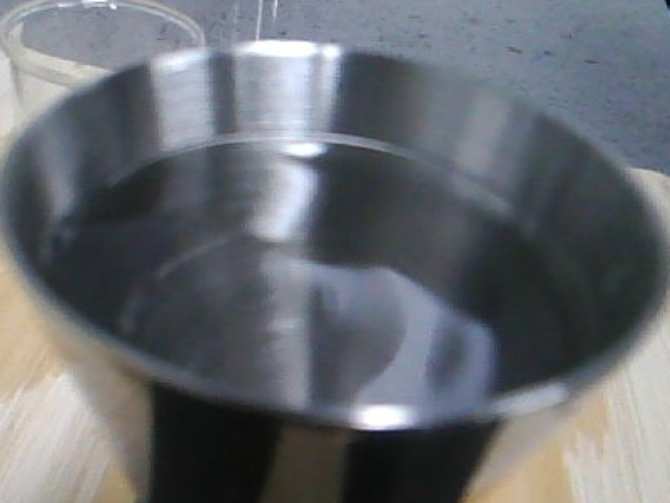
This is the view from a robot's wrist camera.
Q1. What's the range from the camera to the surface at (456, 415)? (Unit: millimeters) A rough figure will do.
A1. Somewhere near 54 millimeters.

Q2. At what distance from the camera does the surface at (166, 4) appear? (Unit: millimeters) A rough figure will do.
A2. Close to 417 millimeters.

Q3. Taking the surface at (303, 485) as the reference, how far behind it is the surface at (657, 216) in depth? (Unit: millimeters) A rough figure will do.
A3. by 25 millimeters

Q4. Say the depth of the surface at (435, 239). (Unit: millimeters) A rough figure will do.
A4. Approximately 111 millimeters.

